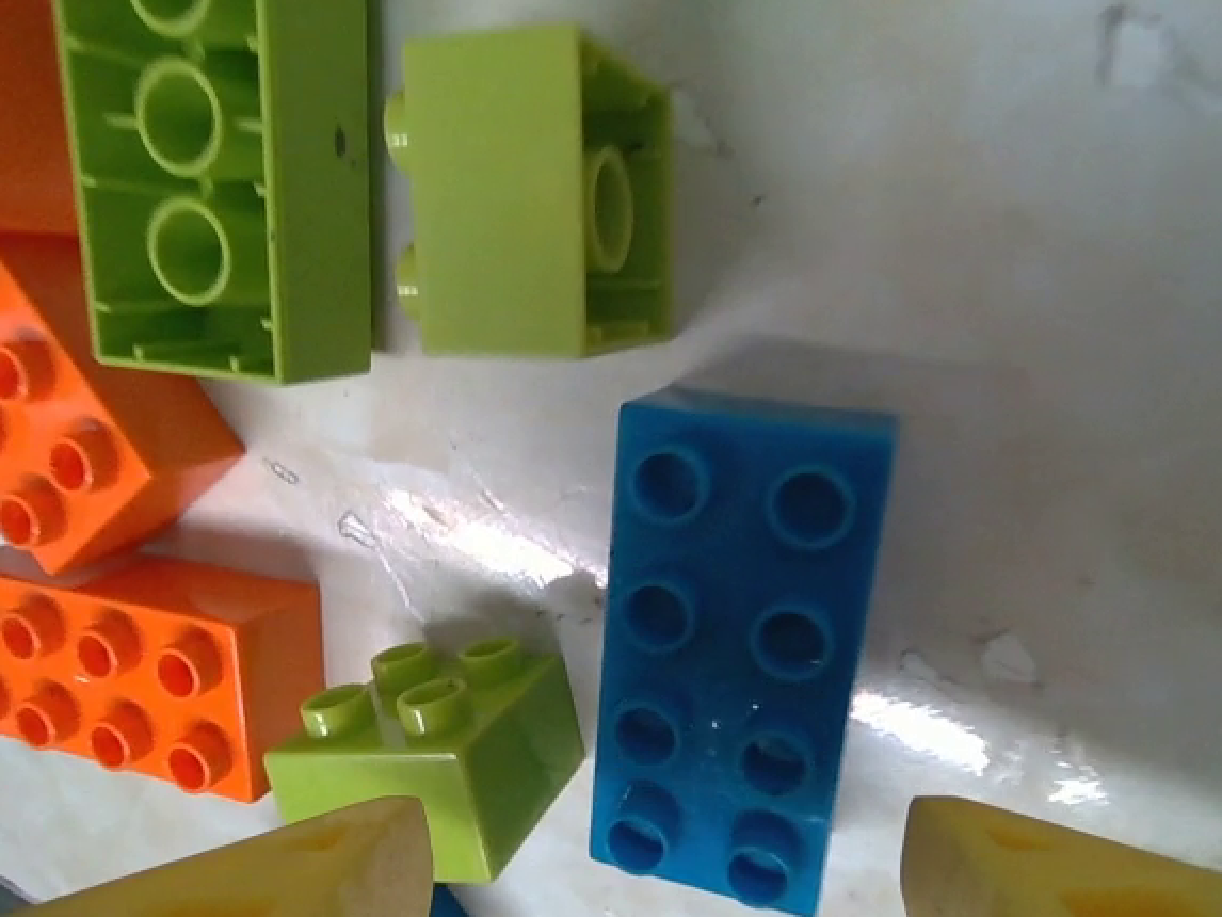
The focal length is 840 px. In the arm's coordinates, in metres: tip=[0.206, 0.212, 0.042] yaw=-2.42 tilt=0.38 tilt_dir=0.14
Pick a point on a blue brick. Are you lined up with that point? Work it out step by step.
Blue brick: pixel (736, 642)
Spot straight below the gripper: (703, 770)
Gap right in the picture ≈ 0.004 m
Gap up in the picture ≈ 0.018 m
Picture right, in the arm's axes = (cos(yaw), sin(yaw)) = (cos(-2.42), sin(-2.42)) = (-0.751, -0.661)
Picture up, in the arm's axes = (-sin(yaw), cos(yaw)) = (0.661, -0.751)
Move = gap right × picture right + gap up × picture up = 0.004 × (-0.751, -0.661) + 0.018 × (0.661, -0.751) = (0.009, -0.016) m
Target = tip + move = (0.206, 0.212) + (0.009, -0.016) = (0.215, 0.196) m
Distance to move = √(0.009² + (-0.016)²) = 0.018 m
Lined up (within 0.02 m)? 0.018 < 0.02, so yes
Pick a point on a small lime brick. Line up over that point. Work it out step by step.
Small lime brick: pixel (431, 751)
Spot straight below the gripper: (703, 770)
Gap right in the picture ≈ -0.031 m
Gap up in the picture ≈ 0.004 m
Picture right, in the arm's axes = (cos(yaw), sin(yaw)) = (cos(-2.42), sin(-2.42)) = (-0.751, -0.661)
Picture up, in the arm's axes = (-sin(yaw), cos(yaw)) = (0.661, -0.751)
Move = gap right × picture right + gap up × picture up = -0.031 × (-0.751, -0.661) + 0.004 × (0.661, -0.751) = (0.026, 0.017) m
Target = tip + move = (0.206, 0.212) + (0.026, 0.017) = (0.232, 0.229) m
Distance to move = √(0.026² + 0.017²) = 0.031 m
Lined up already (within 0.02 m)? 0.031 ≥ 0.02, so no
